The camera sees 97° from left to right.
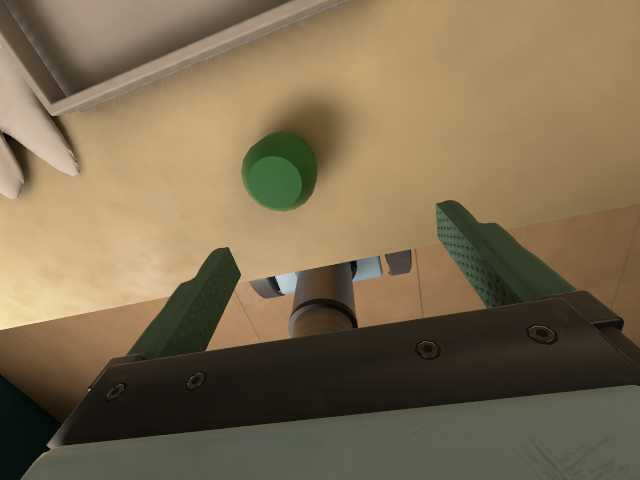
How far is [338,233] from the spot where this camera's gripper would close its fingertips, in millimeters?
158

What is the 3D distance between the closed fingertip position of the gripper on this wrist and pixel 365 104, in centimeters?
15.6

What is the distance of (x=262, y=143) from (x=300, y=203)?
5.9cm

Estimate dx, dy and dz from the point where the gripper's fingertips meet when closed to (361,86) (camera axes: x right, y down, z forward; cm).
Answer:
(3.0, -13.2, 8.7)

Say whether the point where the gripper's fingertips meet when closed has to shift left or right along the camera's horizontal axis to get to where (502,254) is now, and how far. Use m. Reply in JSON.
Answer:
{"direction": "right", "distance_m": 0.055}

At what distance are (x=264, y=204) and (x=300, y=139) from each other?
68 millimetres

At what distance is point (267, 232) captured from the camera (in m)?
0.312

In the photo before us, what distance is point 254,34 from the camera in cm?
20.5

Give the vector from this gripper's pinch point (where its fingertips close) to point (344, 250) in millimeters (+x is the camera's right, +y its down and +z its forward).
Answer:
(22, 11, 167)

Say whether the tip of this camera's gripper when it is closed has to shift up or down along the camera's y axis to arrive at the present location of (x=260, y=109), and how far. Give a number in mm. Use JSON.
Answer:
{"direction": "up", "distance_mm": 117}

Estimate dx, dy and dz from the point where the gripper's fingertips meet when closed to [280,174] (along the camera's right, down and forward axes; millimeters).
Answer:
(-37, -54, 74)

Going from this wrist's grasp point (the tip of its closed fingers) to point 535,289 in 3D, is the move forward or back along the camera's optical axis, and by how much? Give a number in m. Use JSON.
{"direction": "back", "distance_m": 0.075}

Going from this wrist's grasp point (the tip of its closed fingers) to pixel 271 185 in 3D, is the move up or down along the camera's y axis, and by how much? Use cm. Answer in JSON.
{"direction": "up", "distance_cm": 4.6}

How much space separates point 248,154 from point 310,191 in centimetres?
6.0

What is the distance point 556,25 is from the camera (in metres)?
0.215

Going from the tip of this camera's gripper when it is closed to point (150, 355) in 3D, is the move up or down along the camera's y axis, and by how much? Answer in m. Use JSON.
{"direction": "down", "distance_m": 0.038}

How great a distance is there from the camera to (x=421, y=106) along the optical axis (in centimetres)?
24.6

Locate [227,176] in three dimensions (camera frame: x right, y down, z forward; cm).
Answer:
(-9.3, -6.4, 28.2)

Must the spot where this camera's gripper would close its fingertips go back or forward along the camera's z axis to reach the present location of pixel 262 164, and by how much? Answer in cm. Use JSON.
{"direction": "forward", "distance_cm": 7.0}

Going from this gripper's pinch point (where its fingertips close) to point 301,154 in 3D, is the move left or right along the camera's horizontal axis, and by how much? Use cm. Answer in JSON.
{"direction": "left", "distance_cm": 2.1}
